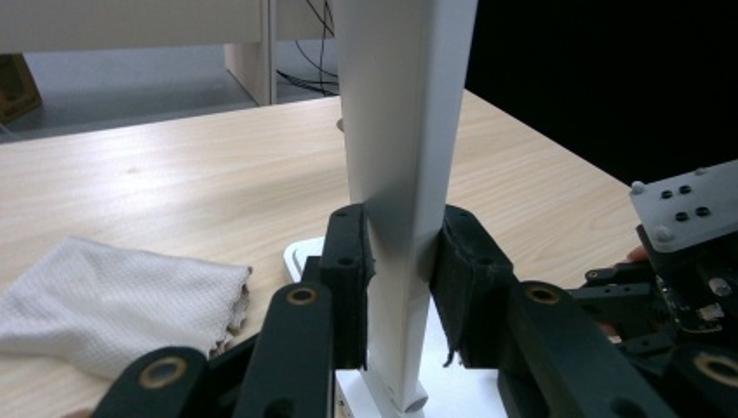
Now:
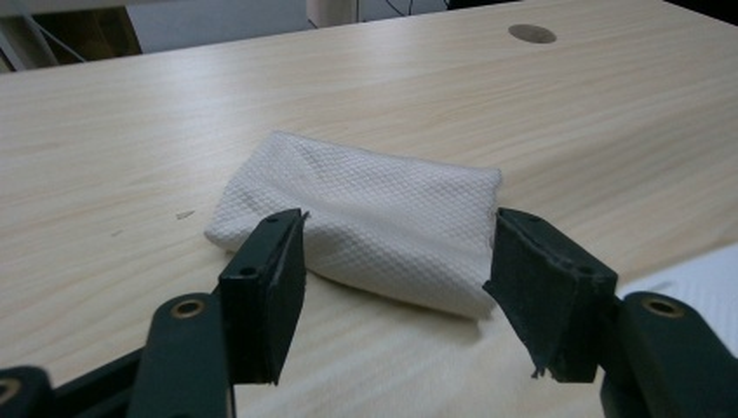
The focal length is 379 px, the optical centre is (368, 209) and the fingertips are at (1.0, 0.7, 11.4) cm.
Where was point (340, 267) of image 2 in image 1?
[84, 360]
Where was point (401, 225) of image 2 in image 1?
[154, 319]
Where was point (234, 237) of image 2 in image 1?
[2, 338]
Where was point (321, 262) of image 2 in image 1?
[72, 356]
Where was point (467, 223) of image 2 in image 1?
[210, 314]
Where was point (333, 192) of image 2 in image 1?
[109, 290]
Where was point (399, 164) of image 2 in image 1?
[170, 264]
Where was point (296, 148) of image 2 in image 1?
[82, 253]
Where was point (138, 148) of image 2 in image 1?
out of view
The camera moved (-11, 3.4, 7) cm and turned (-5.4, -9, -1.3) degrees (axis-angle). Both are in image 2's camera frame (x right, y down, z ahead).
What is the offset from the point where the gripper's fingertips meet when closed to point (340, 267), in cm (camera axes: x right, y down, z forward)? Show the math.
In image 1: (84, 360)
Lens distortion: small
With the camera's turn undone = (84, 360) rotated by (5.4, 9, 1.3) degrees = (172, 303)
Parallax in x = 172 − 340 = -168 px
Pixels from centre = 172 − 368 = -196 px
Depth = (focal length × move right − pixels from centre × move ahead) ÷ parallax = (379 × (-11) − (-196) × 7) ÷ (-168) = (-4169 − (-1372)) ÷ (-168) = -2797 ÷ (-168) = 16.6 cm
Right of the camera = (x − centre x) × depth ÷ focal length = (340 − 368) × 16.6 ÷ 379 = -1.2 cm
Down from the camera = (y − centre y) × depth ÷ focal length = (267 − 209) × 16.6 ÷ 379 = 2.5 cm
Offset = (right, down, depth) − fingertips = (-1.2, 2.5, 16.6) − (1.0, 0.7, 11.4) = (-2.2, 1.8, 5.2) cm
Between the fingers? no
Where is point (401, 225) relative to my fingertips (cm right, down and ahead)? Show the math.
In image 1: (154, 319)
Lens distortion: small
With the camera's turn undone = (154, 319) rotated by (5.4, 9, 1.3) degrees = (228, 271)
Parallax in x = 228 − 401 = -173 px
Pixels from centre = 228 − 368 = -140 px
Depth = (focal length × move right − pixels from centre × move ahead) ÷ parallax = (379 × (-11) − (-140) × 7) ÷ (-173) = (-4169 − (-980)) ÷ (-173) = -3189 ÷ (-173) = 18.4 cm
Right of the camera = (x − centre x) × depth ÷ focal length = (401 − 368) × 18.4 ÷ 379 = 1.6 cm
Down from the camera = (y − centre y) × depth ÷ focal length = (225 − 209) × 18.4 ÷ 379 = 0.8 cm
Offset = (right, down, depth) − fingertips = (1.6, 0.8, 18.4) − (1.0, 0.7, 11.4) = (0.6, 0.1, 7.0) cm
Between the fingers? no
